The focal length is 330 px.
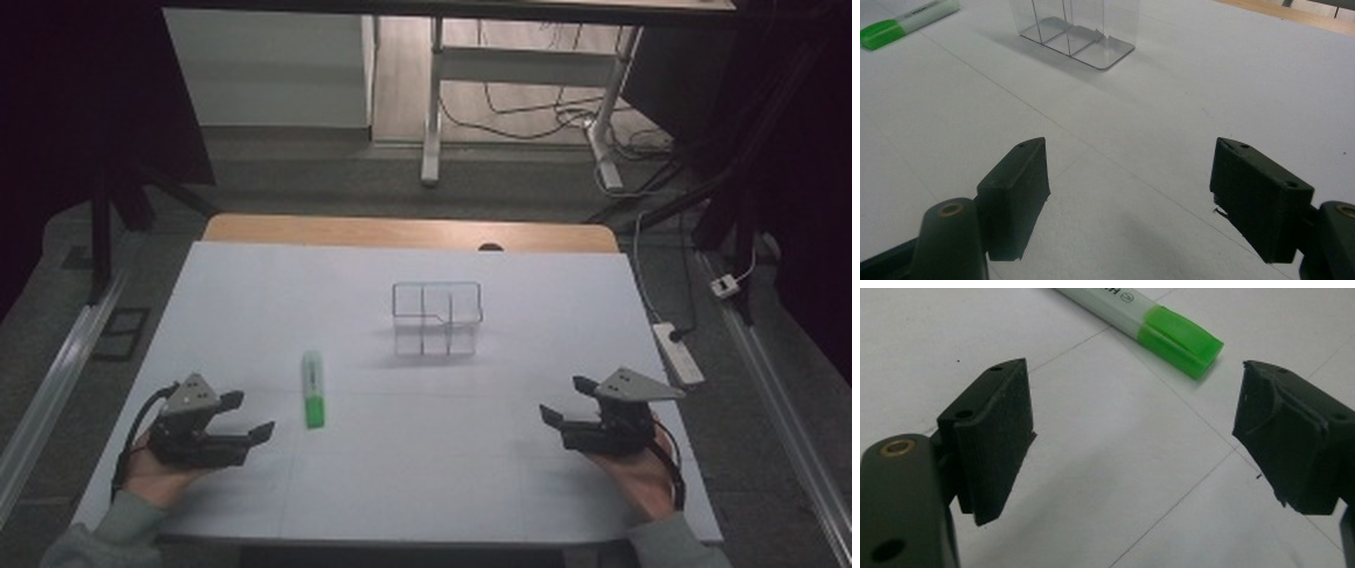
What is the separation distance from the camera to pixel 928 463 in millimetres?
70

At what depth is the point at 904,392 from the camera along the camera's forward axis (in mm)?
151

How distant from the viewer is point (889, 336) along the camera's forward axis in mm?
165

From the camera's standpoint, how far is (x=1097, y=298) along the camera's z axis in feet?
0.566

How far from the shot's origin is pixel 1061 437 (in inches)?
5.78

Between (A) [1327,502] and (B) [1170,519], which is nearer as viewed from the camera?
(A) [1327,502]

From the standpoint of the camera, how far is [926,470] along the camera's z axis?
0.068 m

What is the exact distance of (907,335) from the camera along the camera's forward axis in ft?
0.547

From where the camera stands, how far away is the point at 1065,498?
0.443ft

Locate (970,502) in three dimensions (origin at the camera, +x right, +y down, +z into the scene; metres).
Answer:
(-0.034, 0.019, 0.084)

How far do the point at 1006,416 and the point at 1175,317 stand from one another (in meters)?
0.111

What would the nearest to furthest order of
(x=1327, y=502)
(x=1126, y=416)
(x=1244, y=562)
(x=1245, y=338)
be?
(x=1327, y=502) → (x=1244, y=562) → (x=1126, y=416) → (x=1245, y=338)

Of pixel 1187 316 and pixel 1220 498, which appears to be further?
pixel 1187 316

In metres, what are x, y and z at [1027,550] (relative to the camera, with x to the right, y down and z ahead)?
(-0.030, 0.046, 0.125)

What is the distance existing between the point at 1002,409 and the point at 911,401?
8.7cm

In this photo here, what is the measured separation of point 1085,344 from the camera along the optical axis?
6.79 inches

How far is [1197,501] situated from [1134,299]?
0.351 feet

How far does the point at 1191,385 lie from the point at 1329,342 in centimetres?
9.5

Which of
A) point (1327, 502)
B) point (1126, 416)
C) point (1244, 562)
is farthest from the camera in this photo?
point (1126, 416)

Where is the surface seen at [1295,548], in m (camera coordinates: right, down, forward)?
(0.076, 0.049, 0.132)

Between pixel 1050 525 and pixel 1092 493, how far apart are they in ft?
0.068

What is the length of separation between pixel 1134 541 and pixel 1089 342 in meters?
0.102

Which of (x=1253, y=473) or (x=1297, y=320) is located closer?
(x=1253, y=473)
